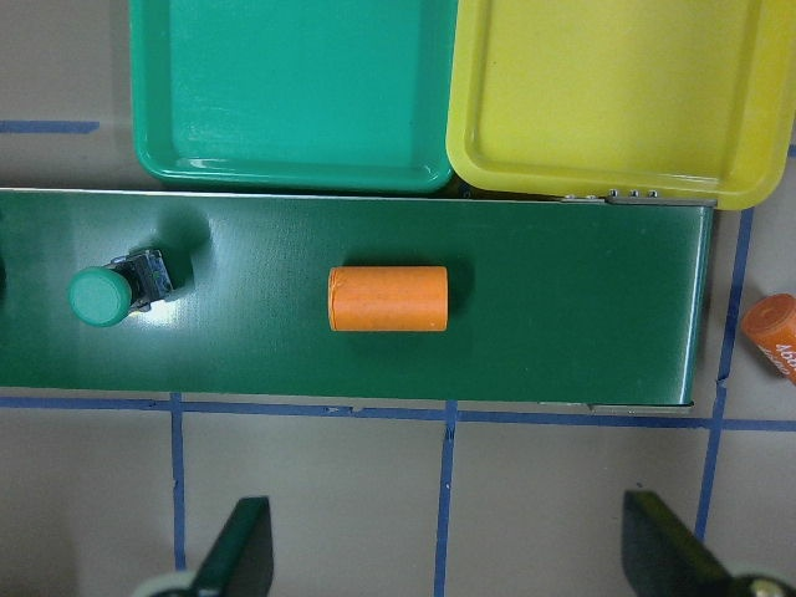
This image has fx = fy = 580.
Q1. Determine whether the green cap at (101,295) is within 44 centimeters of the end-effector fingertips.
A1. yes

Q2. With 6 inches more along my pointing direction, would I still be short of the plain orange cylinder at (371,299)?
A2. yes

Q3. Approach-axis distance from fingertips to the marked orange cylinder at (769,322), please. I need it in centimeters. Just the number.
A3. 31.7

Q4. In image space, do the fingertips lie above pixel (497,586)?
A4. yes

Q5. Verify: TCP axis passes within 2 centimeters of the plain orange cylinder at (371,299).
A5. no

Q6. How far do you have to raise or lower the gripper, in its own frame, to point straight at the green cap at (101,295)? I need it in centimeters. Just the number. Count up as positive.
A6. 3.6

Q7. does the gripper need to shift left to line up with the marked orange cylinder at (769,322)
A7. no

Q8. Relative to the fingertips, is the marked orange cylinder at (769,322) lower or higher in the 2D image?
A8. higher

